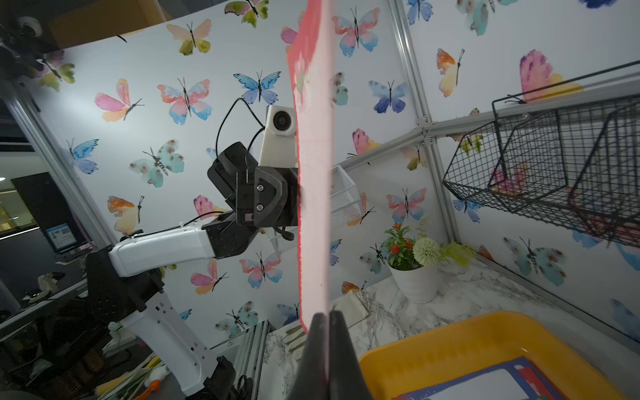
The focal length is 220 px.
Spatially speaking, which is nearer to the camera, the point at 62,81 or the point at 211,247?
the point at 211,247

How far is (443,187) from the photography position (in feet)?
2.483

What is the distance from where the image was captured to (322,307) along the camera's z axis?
95 millimetres

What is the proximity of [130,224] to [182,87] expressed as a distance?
414mm

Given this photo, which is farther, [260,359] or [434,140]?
[434,140]

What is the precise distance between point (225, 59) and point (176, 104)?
7.42 inches

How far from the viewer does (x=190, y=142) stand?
680 millimetres

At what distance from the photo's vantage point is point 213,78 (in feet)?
2.182

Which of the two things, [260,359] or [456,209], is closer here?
[260,359]

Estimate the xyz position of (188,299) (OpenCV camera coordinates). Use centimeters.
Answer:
(-44.5, 31.5, 74.8)

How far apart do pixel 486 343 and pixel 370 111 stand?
0.614m

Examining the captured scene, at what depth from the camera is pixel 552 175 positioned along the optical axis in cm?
39.1

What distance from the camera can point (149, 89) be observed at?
63.8cm

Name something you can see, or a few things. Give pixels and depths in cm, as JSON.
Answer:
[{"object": "flower pot", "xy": [417, 273], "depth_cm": 56.5}]

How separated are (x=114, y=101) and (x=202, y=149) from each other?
24.7 centimetres

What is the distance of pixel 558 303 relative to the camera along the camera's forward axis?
46.9 cm

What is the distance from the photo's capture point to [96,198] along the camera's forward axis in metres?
0.647

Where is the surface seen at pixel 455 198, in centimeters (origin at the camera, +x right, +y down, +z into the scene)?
(43.9, -0.1, 73.8)
